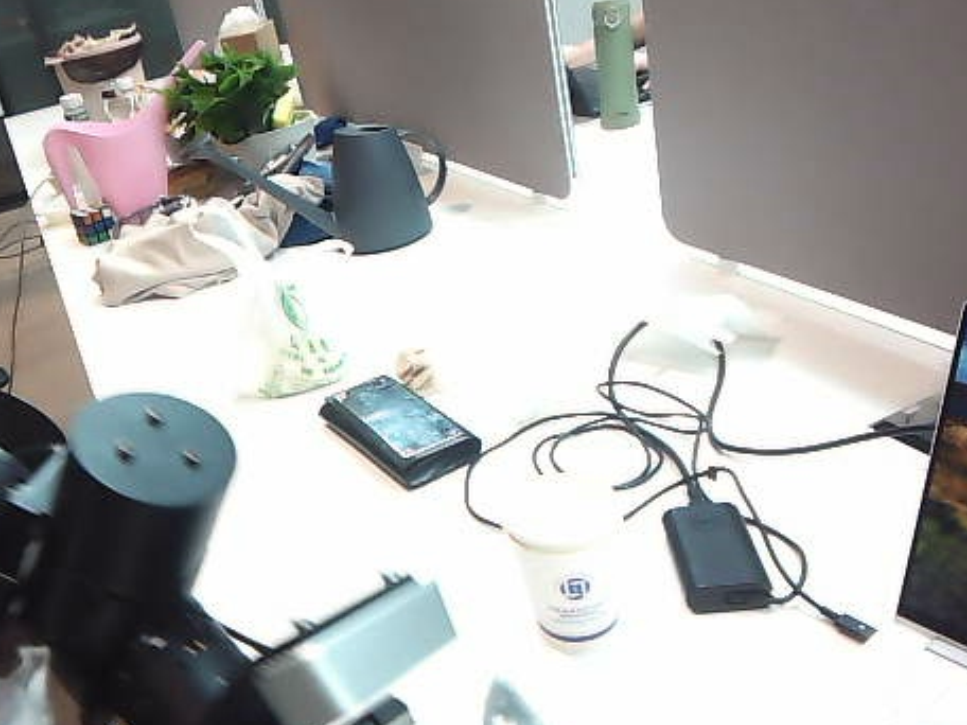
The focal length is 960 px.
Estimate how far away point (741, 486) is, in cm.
73.4
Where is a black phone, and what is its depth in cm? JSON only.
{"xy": [389, 420], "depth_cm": 89.9}
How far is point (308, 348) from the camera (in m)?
1.040
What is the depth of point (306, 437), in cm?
95.0
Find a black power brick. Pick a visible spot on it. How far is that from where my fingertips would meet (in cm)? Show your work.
Where the fingertips would meet: at (261, 685), depth ≈ 9.6 cm
Black power brick: at (717, 562), depth ≈ 63.7 cm
Ahead = object depth − fingertip depth = 63.7 − 9.6 = 54.1 cm
Right of the fingertips ≈ 25.0 cm
Down from the fingertips ≈ 12.9 cm
Total distance = √(ahead² + right² + down²) = √(54.1² + 25.0² + 12.9²) = 61.0 cm
